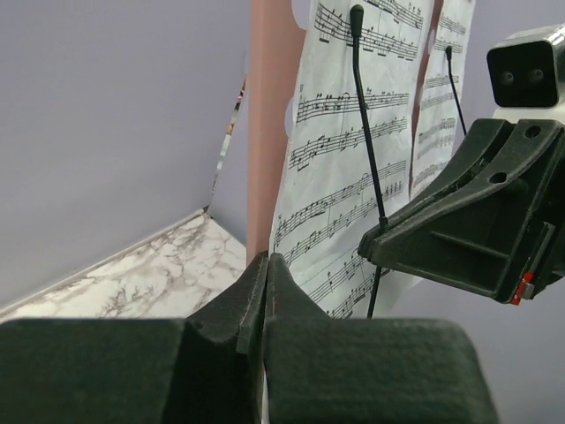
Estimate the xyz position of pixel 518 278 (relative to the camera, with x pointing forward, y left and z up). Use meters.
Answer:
(0.188, -0.128, -0.034)

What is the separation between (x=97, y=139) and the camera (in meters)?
0.558

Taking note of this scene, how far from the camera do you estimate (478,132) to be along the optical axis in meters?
0.216

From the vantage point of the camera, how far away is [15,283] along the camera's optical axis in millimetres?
591

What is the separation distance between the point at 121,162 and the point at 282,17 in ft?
1.932

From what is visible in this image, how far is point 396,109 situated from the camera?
0.794 feet

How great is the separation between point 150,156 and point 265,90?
621 millimetres

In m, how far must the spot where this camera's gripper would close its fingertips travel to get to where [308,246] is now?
0.040

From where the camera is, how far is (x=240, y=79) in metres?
0.787

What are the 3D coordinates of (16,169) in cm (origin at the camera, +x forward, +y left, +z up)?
(47.5, 37.4, 6.6)

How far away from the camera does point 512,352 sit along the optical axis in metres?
0.691

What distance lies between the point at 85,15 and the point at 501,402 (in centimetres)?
102.4

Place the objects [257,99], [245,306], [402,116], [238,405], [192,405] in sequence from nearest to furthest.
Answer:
[192,405] < [238,405] < [245,306] < [257,99] < [402,116]

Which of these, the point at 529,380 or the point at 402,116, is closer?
the point at 402,116

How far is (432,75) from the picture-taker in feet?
1.044

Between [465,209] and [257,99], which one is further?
[465,209]

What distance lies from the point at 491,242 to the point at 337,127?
11.2cm

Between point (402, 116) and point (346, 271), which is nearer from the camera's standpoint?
point (346, 271)

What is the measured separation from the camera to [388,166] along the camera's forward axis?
9.95 inches

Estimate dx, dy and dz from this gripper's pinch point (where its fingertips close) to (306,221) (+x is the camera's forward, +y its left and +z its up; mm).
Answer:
(25, -17, 16)

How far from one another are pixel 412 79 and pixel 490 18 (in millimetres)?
454

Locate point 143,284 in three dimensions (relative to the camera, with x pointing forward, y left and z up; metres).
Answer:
(0.728, 0.300, -0.145)

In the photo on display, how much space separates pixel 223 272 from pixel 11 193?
0.454 m

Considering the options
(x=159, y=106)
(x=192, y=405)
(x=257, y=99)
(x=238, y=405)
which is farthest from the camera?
(x=159, y=106)

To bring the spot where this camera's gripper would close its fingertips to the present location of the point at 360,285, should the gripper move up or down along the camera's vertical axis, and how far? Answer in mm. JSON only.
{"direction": "down", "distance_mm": 29}

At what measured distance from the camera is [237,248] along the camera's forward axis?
91.0 centimetres

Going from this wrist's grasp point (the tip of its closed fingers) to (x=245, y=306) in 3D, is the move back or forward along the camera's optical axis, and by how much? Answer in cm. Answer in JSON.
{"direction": "back", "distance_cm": 6.1}
